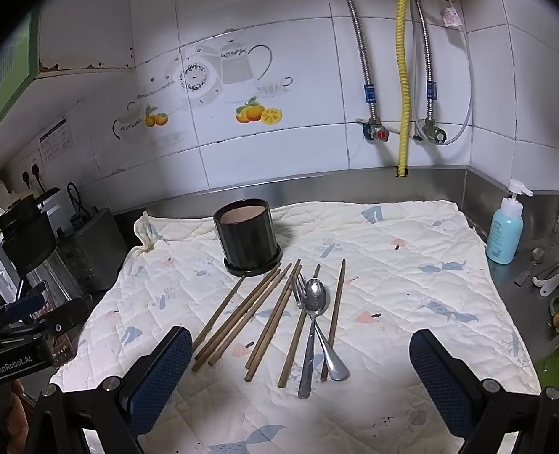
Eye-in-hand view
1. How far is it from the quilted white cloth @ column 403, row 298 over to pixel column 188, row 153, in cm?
53.9 centimeters
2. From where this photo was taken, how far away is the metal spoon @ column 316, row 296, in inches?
13.7 inches
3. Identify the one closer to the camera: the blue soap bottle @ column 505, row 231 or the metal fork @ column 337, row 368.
The metal fork
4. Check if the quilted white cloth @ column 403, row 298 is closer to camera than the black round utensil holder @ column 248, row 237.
Yes
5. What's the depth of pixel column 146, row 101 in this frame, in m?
0.505 meters
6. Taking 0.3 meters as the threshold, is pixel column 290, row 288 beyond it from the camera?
Yes
